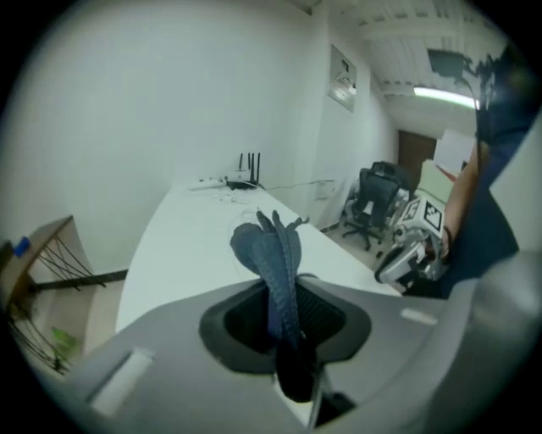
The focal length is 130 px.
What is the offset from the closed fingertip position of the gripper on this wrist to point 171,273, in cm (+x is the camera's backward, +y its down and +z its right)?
(-11.8, 7.7, -24.6)

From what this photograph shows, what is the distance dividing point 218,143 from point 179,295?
35.14 inches

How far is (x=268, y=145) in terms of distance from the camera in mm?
946

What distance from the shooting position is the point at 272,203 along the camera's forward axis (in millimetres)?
645

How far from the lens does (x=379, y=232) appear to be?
155.6 centimetres

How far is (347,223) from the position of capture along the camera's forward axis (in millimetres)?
1743

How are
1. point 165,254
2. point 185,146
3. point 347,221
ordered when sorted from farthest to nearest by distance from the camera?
1. point 347,221
2. point 185,146
3. point 165,254

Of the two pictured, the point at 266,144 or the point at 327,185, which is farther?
the point at 327,185

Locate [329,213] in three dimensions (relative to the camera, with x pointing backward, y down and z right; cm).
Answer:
(-156.7, -3.7, 67.5)

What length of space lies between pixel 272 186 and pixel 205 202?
0.690m

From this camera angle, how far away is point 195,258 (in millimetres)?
279

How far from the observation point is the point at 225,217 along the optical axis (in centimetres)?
46.9

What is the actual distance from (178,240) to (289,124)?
1.116 meters

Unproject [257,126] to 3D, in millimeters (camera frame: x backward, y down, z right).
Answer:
(-832, -665, -143)

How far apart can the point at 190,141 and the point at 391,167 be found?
1.831 metres

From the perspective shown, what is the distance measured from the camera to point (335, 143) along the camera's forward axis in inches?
42.81

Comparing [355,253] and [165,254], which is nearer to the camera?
[165,254]

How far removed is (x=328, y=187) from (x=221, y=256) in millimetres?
1301

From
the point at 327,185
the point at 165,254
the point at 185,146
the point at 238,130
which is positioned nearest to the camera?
the point at 165,254

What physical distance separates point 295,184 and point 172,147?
3.401 ft

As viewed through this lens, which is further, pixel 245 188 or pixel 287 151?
pixel 287 151

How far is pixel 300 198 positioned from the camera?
4.106 feet

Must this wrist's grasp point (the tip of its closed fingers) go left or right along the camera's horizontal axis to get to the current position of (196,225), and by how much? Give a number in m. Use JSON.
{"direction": "left", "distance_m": 0.280}

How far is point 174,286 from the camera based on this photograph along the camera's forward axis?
0.203m

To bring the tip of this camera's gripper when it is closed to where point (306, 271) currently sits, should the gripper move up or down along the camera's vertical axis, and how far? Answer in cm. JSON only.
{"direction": "down", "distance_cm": 8.4}

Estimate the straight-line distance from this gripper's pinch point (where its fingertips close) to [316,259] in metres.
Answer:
0.255

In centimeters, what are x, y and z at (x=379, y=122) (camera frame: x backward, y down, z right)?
(-148.8, -156.5, 172.7)
